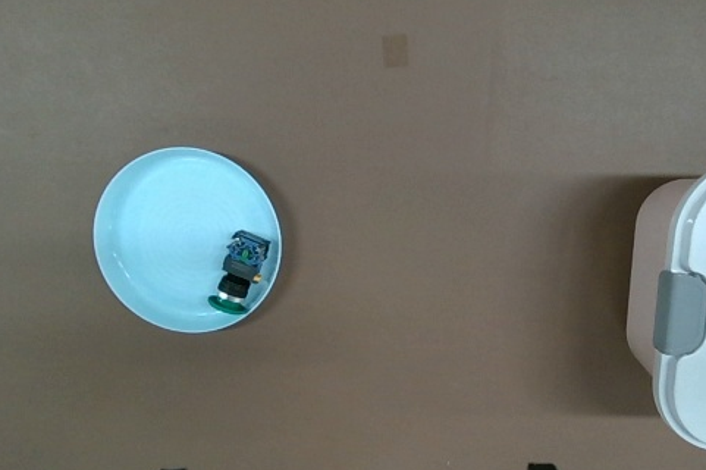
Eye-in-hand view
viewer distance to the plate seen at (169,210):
57.0 centimeters
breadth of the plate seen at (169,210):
18.6 centimeters
